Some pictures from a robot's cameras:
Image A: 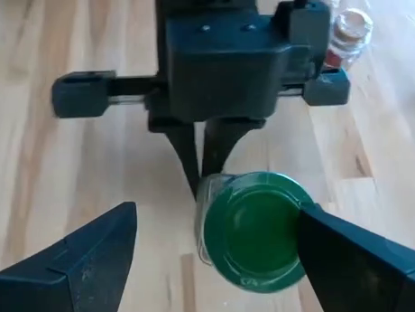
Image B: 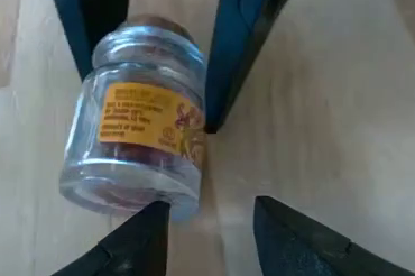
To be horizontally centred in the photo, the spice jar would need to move right.
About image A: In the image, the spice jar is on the right.
